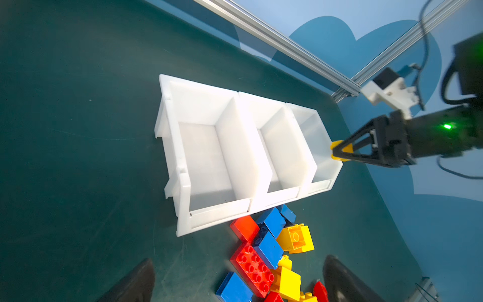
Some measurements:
Which has less clearance from the photo's top edge, the yellow brick at (285, 285) or the blue brick at (270, 219)? the blue brick
To measure how far the yellow brick at (285, 285) is from the gripper, holding the tape's zero end at the gripper, which way would the tape run as seen from the camera, right or left? right
